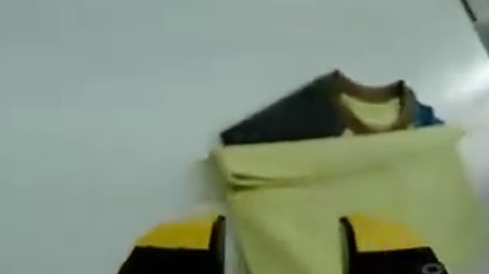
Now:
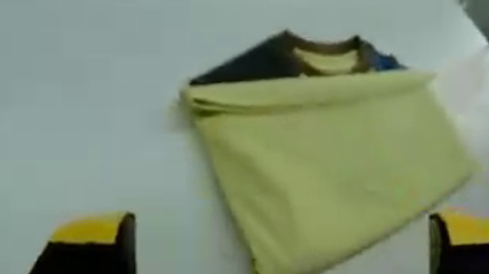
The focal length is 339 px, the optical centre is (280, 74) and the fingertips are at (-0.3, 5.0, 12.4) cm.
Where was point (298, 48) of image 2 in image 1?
[345, 93]
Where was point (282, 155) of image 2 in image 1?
[320, 239]
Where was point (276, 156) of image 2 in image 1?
[313, 242]
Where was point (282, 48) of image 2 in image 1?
[329, 91]
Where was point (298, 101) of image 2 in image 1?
[339, 169]
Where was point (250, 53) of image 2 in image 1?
[296, 95]
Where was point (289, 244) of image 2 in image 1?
out of view
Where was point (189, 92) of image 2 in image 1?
[223, 156]
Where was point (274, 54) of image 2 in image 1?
[319, 96]
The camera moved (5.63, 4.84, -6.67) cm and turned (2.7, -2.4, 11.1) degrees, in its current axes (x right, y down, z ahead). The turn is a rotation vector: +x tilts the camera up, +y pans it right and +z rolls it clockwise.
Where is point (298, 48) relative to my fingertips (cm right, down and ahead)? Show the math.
Match in image 1: (345, 93)
Lens distortion: small
Without the rotation = (345, 93) rotated by (-2.7, 2.4, -11.1) degrees = (364, 95)
Disparity in x = 364 - 298 = 66 px
Pixels from centre = 364 - 280 = 84 px
Depth = (focal length * move right - pixels from centre * move ahead) / disparity = (339 * 5.63 - 84 * (-6.67)) / 66 = (1908.57 - (-560.28)) / 66 = 2468.85 / 66 = 37.4 cm
Right of the camera = (x - centre x) * depth / focal length = (298 - 280) * 37.4 / 339 = 2.0 cm
Down from the camera = (y - centre y) * depth / focal length = (48 - 74) * 37.4 / 339 = -2.9 cm
From the fingertips = (right, down, depth) - fingertips = (2.0, -2.9, 37.4) - (-0.3, 5.0, 12.4) = (2.3, -7.9, 25.0) cm
If I closed now, would that point be between the fingertips? no
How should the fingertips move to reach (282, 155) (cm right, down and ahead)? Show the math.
Match in image 1: (320, 239)
Lens distortion: too large to triangulate
Depth by eye ≈ 27.2 cm
Right of the camera = (x - centre x) * depth / focal length = (282 - 280) * 27.2 / 339 = 0.2 cm
Down from the camera = (y - centre y) * depth / focal length = (155 - 74) * 27.2 / 339 = 6.5 cm
From the fingertips = (right, down, depth) - fingertips = (0.2, 6.5, 27.2) - (-0.3, 5.0, 12.4) = (0.5, 1.5, 14.8) cm
If I closed now, would that point be between the fingertips? no
